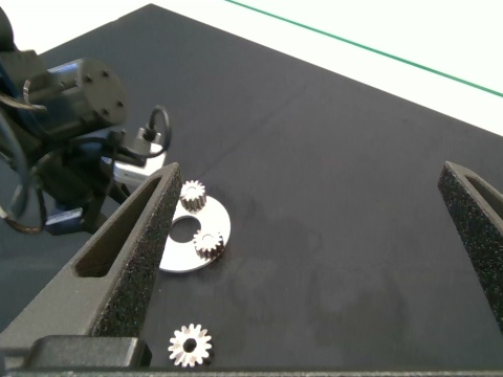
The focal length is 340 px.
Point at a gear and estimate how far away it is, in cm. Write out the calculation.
Location: (189, 349)
Edge pixels: (169, 350), (210, 341)
Size in pixels = sqrt((210 - 169)**2 + (350 - 341)**2) = 42 px
Actual size ~ 5.0 cm
Depth = focal length * actual size / size in pixels = 340 * 5.0 / 42 = 40.5 cm
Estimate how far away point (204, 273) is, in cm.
48.4
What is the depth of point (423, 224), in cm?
54.2
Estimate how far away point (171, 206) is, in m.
0.115
